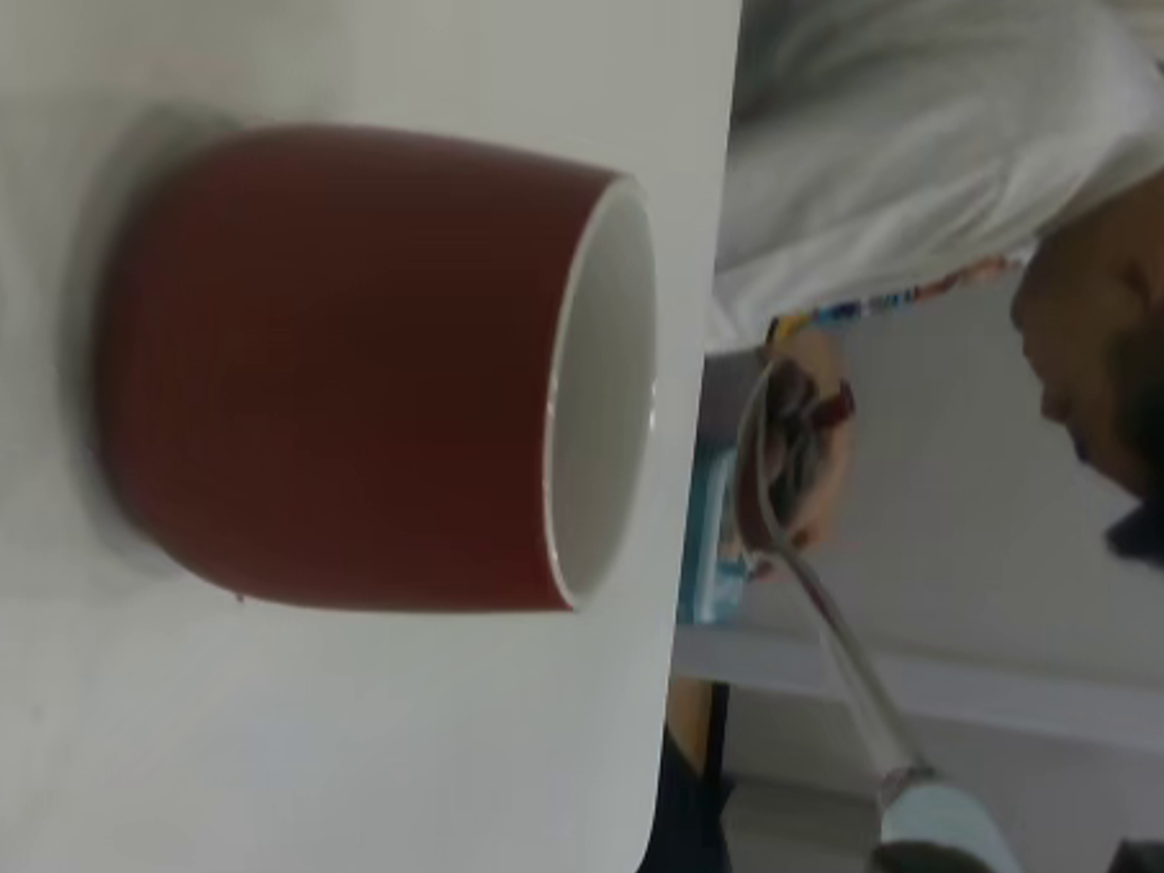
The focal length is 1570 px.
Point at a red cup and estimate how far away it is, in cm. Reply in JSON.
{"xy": [376, 340], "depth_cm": 25.6}
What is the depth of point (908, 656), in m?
1.683
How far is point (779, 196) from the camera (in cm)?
100.4
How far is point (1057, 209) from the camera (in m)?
1.042
